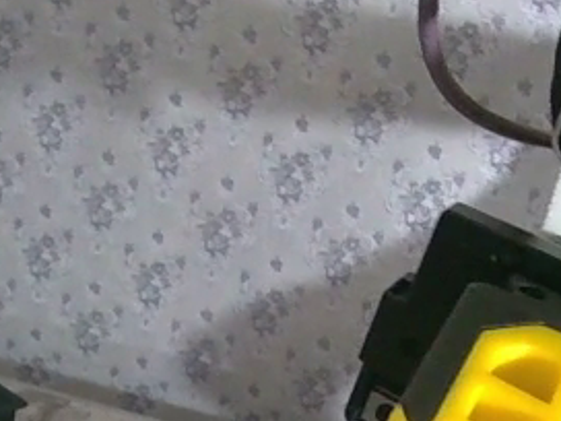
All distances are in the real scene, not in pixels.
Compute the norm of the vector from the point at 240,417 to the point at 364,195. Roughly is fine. 0.25 m
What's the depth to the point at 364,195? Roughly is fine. 0.72 m
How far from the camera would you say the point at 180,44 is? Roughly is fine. 0.72 m
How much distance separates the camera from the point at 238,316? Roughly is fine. 0.76 m
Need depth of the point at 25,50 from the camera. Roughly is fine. 0.75 m
